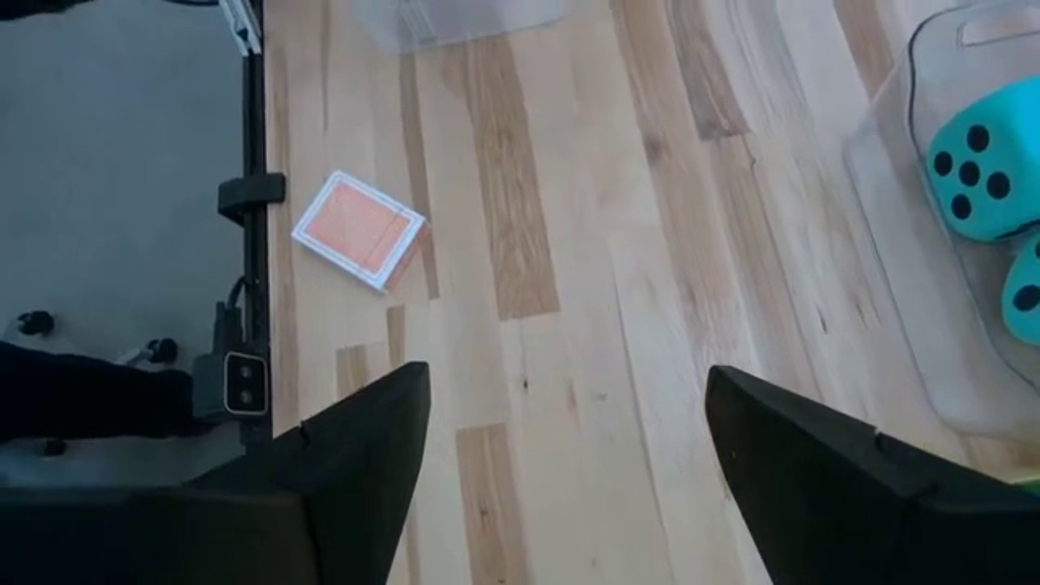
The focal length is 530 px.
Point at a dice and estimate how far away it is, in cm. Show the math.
Pixel: (983, 153)
Opposite edges: (983, 99), (983, 241)
Size in the image = 241 - 99 = 142 px
Real size ≈ 9.0 cm
Distance = focal length * real size / size in the image = 530 * 9.0 / 142 = 33.6 cm
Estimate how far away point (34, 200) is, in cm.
157.6
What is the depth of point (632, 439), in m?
0.369
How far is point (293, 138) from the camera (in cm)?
46.8
